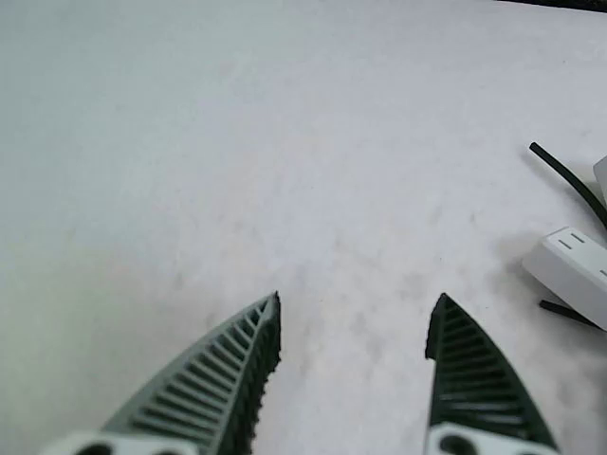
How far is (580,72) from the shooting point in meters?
0.324

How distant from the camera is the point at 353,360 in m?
0.203

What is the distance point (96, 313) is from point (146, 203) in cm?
7.5

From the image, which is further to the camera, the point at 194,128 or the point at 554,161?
the point at 194,128

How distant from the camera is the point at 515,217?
9.72 inches

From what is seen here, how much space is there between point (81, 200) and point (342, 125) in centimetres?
18.1

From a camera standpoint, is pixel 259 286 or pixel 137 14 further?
pixel 137 14

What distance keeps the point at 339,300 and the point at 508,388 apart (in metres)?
0.136

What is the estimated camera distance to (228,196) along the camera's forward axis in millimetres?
270

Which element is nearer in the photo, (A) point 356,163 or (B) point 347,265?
(B) point 347,265

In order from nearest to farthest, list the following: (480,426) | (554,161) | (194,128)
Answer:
(480,426), (554,161), (194,128)

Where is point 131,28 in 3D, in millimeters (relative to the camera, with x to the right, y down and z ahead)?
(-162, -187, 403)

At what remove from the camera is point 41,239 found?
0.848 ft

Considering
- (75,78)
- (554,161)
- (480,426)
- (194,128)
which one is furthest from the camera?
(75,78)

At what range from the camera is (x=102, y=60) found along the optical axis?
373 millimetres

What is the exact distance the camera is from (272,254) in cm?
24.2

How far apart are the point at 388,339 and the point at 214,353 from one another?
0.126 metres

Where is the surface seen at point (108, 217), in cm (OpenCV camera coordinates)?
(-12.1, -0.6, 26.5)

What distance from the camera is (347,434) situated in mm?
184

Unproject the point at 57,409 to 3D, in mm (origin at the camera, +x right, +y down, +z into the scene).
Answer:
(-114, 84, 198)

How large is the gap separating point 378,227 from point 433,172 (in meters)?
0.058

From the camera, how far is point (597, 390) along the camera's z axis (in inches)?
7.42

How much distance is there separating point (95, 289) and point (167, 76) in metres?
0.197
